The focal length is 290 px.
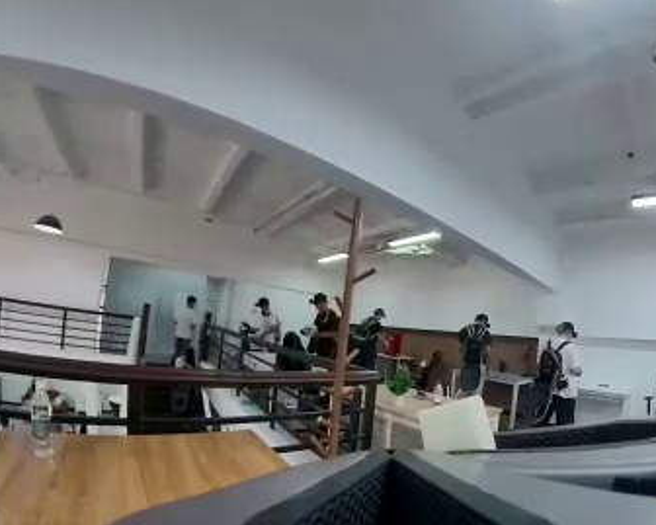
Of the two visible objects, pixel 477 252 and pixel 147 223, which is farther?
pixel 147 223

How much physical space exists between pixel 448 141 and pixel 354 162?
1109 millimetres

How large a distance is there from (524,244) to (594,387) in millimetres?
2349

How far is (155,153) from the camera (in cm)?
444.7

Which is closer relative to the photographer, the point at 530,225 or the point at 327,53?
the point at 327,53

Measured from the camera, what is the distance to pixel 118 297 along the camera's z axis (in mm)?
5280

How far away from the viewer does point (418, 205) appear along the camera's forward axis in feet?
6.387

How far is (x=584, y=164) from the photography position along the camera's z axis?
256.3 cm

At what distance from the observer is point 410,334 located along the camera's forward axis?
561.7cm

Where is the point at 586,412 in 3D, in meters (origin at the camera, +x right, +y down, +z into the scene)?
(3.362, 1.934, 2.618)

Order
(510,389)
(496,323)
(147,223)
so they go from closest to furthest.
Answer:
(510,389) < (496,323) < (147,223)

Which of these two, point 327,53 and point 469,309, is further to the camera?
point 469,309

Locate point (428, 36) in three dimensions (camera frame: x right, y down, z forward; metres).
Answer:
(0.684, -1.793, 1.966)

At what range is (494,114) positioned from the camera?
2453 mm

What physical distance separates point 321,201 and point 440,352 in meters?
3.414

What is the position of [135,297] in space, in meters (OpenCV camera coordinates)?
(-3.768, 0.579, 5.467)

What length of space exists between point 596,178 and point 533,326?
7.925ft

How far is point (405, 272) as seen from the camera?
6136mm

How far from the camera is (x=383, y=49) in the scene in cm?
199.9

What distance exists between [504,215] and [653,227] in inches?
101.39

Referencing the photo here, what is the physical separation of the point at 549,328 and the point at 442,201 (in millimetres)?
3067

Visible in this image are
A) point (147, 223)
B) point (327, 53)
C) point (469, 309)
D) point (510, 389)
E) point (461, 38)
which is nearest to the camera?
point (327, 53)

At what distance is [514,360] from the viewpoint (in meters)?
3.976
